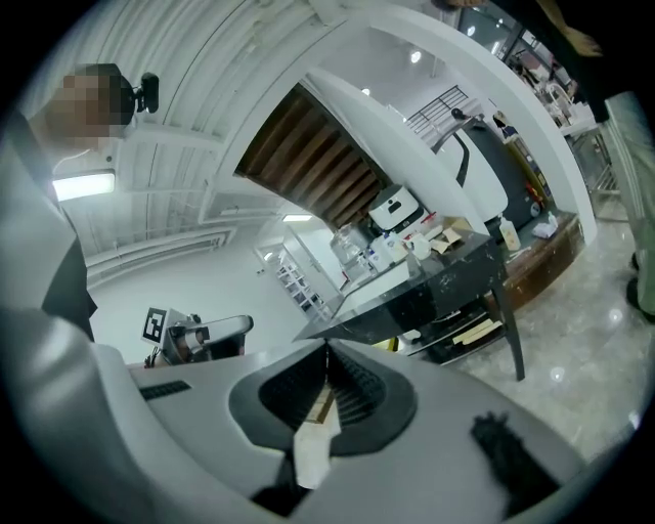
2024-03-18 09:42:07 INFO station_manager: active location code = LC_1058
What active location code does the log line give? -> LC_1058
How far away from the viewer does point (217,227) sit in mm? Leave out the unit. -> 2040
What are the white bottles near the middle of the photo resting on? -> a dark table
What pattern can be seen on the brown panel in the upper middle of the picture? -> It has alternating light and dark brown stripes.
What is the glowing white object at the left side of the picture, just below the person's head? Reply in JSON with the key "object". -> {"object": "ceiling light"}
Give me the range from the camera to point (318,208). Use mm. Leave out the unit. -> 2697
